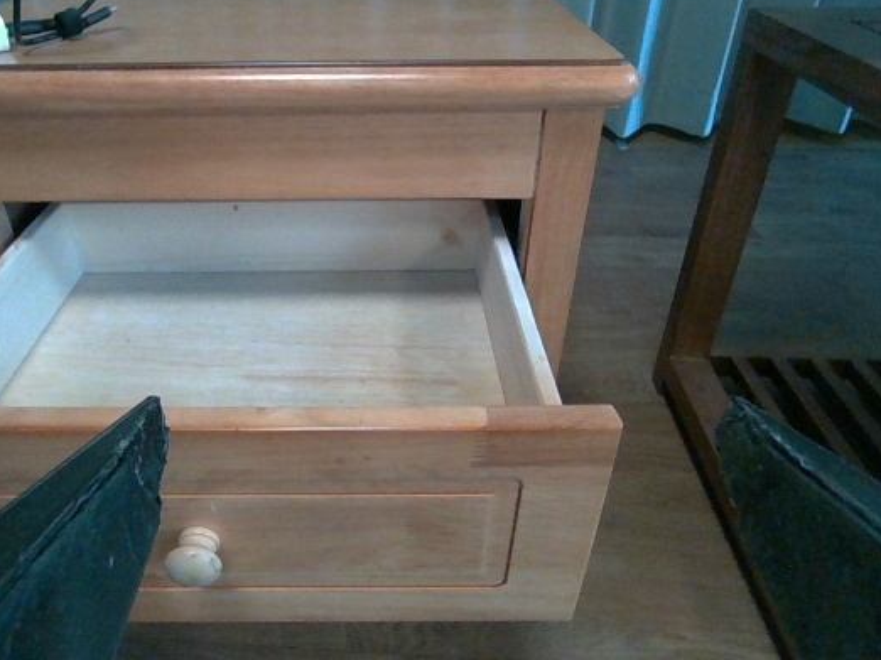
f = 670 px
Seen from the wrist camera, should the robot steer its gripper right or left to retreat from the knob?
right
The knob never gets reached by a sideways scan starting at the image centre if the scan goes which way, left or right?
right
